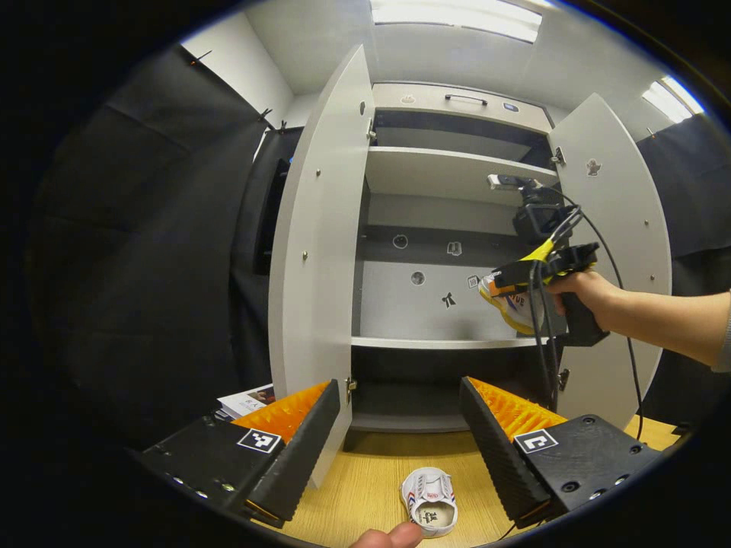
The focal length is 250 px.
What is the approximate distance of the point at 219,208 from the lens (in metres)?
0.799

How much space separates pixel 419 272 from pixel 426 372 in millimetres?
338

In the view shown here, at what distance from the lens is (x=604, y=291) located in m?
0.170

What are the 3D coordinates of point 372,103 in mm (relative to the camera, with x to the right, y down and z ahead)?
(-6, -469, 457)

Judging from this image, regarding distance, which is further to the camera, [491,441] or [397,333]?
[397,333]

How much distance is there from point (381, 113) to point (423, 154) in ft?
0.679

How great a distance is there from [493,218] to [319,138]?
0.627 m

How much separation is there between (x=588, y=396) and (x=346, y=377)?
1.509 ft

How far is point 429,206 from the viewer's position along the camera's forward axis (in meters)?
0.692

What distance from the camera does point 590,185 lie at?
29.4cm

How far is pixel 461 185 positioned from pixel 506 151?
23.5 cm

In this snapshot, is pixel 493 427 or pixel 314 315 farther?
pixel 314 315

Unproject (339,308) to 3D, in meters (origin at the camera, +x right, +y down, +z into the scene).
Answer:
(-0.041, 0.059, 0.363)

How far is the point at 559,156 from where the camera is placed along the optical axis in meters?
0.386

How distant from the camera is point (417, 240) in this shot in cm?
69.6

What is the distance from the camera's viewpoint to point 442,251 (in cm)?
68.5

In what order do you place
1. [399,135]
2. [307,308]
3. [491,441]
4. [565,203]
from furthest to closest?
[399,135] → [565,203] → [307,308] → [491,441]

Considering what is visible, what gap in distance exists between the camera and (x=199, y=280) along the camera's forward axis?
0.732 metres

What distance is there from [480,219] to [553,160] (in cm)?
31.5

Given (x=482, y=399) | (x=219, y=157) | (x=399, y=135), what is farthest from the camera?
(x=219, y=157)

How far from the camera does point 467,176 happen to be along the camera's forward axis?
21.42 inches

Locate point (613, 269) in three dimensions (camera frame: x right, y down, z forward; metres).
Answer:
(0.411, -0.010, 0.248)

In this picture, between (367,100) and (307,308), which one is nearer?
(307,308)
